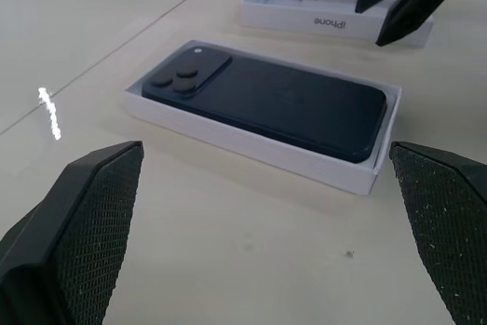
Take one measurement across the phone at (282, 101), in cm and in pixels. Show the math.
Physical span ≈ 16.0 cm
Edge pixels: (159, 66), (378, 129)
Span in the image = √((378 - 159)² + (129 - 66)²) = 228 px
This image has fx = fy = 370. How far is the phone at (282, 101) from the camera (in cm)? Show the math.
Depth = focal length × physical span / span in the image = 370 × 16.0 / 228 = 26.0 cm
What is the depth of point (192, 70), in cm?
26.0
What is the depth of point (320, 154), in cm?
20.5
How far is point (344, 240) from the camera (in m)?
0.189
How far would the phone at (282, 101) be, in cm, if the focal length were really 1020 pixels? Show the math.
Depth = focal length × physical span / span in the image = 1020 × 16.0 / 228 = 71.6 cm
